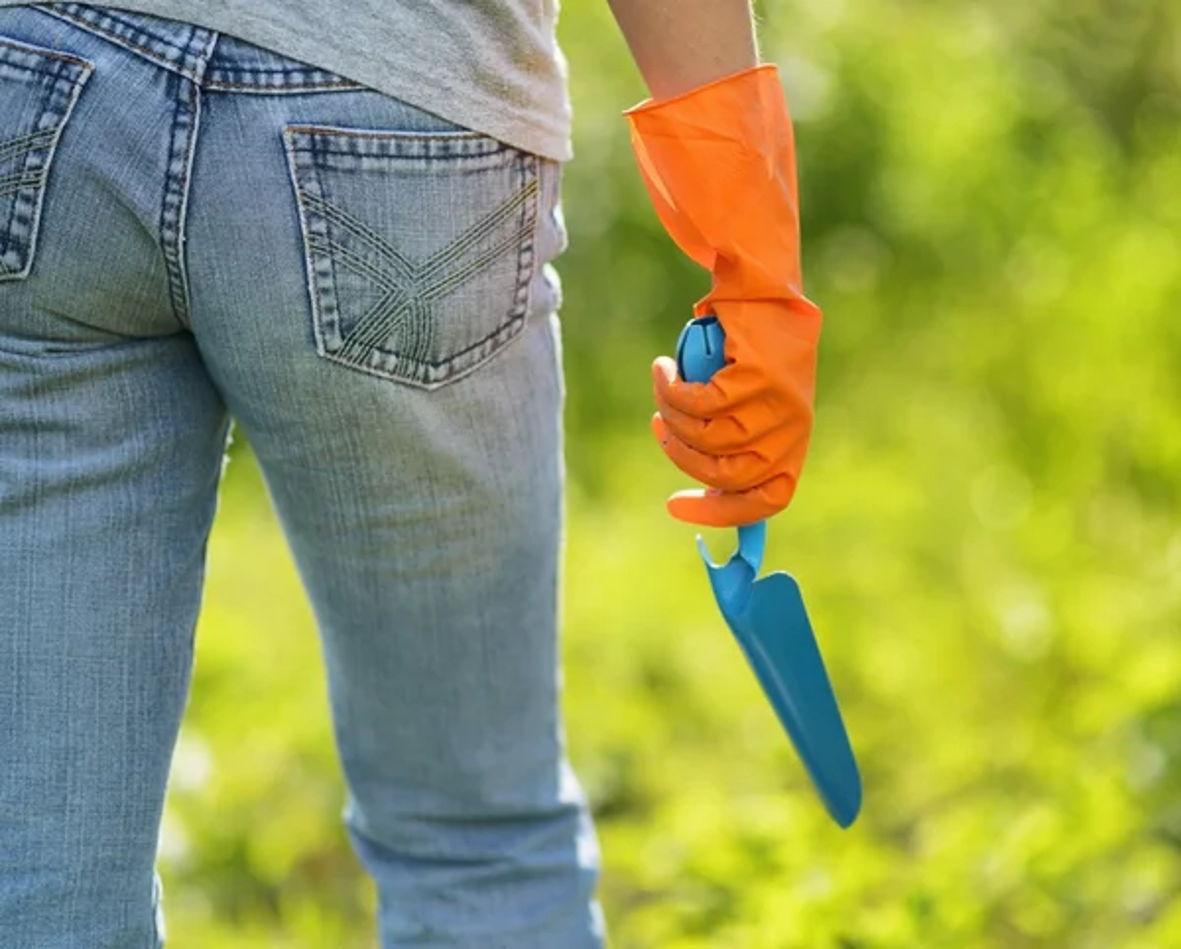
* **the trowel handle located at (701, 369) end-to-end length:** 0.15 m
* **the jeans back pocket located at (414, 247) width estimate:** 0.14 m
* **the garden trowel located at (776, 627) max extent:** 0.31 m
